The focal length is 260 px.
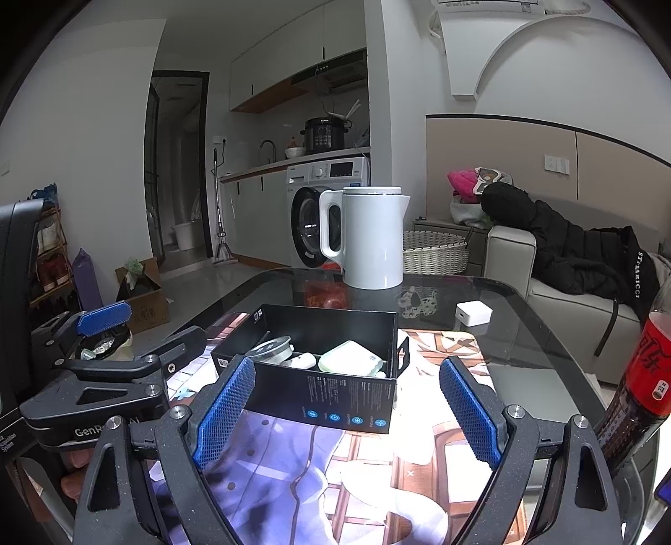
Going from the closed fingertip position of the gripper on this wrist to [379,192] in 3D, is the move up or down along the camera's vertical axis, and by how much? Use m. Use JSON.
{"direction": "up", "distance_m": 0.239}

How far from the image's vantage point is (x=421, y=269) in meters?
1.01

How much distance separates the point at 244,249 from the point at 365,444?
2409mm

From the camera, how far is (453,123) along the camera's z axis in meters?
1.32

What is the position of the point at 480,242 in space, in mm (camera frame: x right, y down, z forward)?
(668, -244, 1160)

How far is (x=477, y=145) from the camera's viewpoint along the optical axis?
128.9 centimetres

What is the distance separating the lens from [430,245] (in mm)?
1279

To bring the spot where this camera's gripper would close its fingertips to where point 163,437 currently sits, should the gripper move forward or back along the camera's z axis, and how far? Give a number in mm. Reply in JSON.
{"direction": "back", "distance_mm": 75}

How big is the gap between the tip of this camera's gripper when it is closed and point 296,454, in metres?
0.14

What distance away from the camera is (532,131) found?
103.0 centimetres

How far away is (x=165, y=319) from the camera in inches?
50.17

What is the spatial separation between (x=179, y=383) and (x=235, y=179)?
2.32m

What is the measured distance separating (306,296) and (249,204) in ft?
6.16

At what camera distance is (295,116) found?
2.03 meters

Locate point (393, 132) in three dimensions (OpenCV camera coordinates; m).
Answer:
(0.232, -0.805, 1.121)

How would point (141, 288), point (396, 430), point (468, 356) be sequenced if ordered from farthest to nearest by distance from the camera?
point (141, 288) → point (468, 356) → point (396, 430)

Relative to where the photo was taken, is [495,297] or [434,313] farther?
[495,297]

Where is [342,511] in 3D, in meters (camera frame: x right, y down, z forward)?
(-0.004, 0.169, 0.143)

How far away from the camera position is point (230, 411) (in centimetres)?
8.3

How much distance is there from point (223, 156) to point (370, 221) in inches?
97.19

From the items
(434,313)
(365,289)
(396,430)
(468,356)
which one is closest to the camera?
(396,430)

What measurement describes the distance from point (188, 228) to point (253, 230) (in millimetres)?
1653

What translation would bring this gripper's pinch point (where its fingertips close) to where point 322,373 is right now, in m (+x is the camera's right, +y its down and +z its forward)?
(-0.021, 0.030, 0.071)

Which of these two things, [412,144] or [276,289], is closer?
[276,289]

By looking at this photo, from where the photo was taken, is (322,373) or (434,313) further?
(434,313)

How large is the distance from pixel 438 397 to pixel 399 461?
96 millimetres

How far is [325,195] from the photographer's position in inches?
22.33
